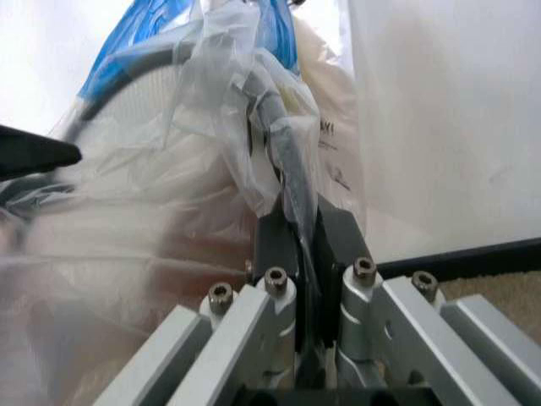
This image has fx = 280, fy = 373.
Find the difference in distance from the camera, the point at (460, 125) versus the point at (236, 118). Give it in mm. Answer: 275 millimeters.
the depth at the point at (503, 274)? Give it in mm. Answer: 475 millimeters.
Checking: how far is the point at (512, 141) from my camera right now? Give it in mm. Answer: 390 millimeters.
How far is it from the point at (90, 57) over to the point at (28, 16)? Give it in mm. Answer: 108 millimeters.
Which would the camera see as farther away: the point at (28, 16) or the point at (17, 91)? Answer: The point at (17, 91).
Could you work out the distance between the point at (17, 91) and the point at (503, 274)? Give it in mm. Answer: 933 millimeters.
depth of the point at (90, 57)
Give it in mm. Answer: 463 millimeters.
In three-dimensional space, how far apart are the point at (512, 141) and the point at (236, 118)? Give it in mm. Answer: 459 millimeters.
